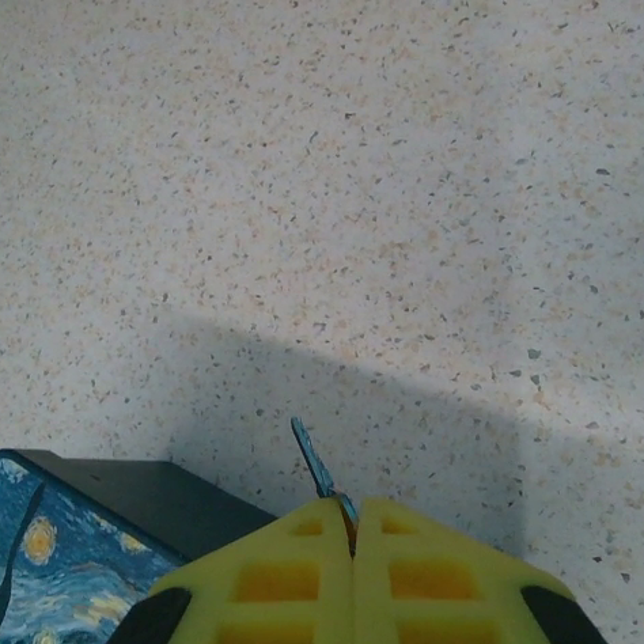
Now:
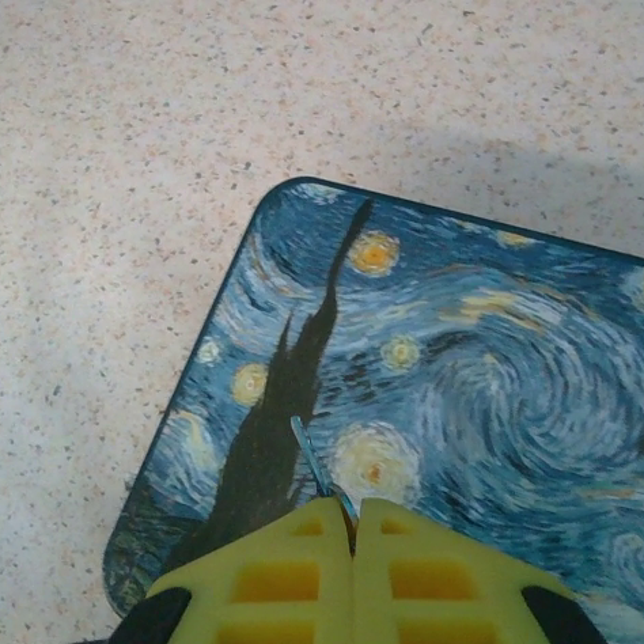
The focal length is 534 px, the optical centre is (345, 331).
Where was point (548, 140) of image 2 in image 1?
[439, 237]
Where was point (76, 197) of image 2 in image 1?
[20, 346]
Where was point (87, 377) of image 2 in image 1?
hidden
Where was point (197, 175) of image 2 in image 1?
[122, 312]
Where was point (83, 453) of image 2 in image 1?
hidden
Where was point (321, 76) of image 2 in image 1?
[222, 198]
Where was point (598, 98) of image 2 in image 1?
[482, 186]
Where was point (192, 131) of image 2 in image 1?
[114, 267]
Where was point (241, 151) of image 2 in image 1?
[158, 283]
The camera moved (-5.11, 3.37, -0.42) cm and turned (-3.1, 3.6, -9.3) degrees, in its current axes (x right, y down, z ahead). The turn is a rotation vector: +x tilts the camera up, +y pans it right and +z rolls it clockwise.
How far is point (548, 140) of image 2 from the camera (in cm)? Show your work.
Match in image 1: (439, 237)
Lens distortion: small
Corrected for the turn = (439, 237) rotated by (3.1, -3.6, 9.3) degrees = (422, 222)
Disparity in x = 422 - 548 = -126 px
Pixels from centre = 422 - 345 = 77 px
Depth = (focal length · move right - pixels from centre · move ahead) / disparity = (534 · (-5.11) - 77 · (-0.42)) / (-126) = (-2728.74 - (-32.34)) / (-126) = -2696.4 / (-126) = 21.4 cm
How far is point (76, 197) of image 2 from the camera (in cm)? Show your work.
Match in image 1: (20, 346)
Lens distortion: small
Corrected for the turn = (20, 346) rotated by (3.1, -3.6, 9.3) degrees = (-24, 259)
Disparity in x = -24 - 76 = -100 px
Pixels from centre = -24 - 345 = -369 px
Depth = (focal length · move right - pixels from centre · move ahead) / disparity = (534 · (-5.11) - (-369) · (-0.42)) / (-100) = (-2728.74 - 154.98) / (-100) = -2883.72 / (-100) = 28.8 cm
